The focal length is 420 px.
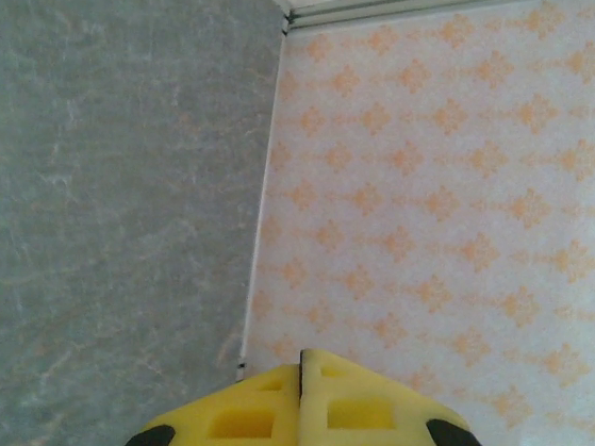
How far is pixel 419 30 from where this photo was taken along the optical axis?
2.305ft

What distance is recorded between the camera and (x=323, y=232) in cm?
75.1

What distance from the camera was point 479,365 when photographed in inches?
24.35

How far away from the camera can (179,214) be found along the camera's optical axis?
0.55m

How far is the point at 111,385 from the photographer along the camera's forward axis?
471mm

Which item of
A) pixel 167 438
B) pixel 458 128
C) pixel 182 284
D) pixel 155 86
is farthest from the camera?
pixel 458 128

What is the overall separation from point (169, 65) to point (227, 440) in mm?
522

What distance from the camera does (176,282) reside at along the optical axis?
55.0 cm

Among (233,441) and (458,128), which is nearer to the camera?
(233,441)

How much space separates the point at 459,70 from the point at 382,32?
158 mm

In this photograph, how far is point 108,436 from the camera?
0.47 meters

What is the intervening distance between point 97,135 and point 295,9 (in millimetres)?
517

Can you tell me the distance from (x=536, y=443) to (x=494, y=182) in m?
0.37

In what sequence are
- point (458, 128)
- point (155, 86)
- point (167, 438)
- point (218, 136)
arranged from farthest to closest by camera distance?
1. point (458, 128)
2. point (218, 136)
3. point (155, 86)
4. point (167, 438)

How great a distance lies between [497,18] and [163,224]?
1.940ft

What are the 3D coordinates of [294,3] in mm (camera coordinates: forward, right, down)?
(773, -6, -409)

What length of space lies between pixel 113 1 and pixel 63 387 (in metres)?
0.40

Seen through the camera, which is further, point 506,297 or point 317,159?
point 317,159

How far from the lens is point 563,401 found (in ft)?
1.86

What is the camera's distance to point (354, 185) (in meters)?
0.73

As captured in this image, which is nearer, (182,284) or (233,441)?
(233,441)

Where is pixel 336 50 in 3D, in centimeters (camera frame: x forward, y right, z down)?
(77.4, 7.3, -32.1)

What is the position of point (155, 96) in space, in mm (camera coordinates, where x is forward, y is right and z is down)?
(494, -169, -151)
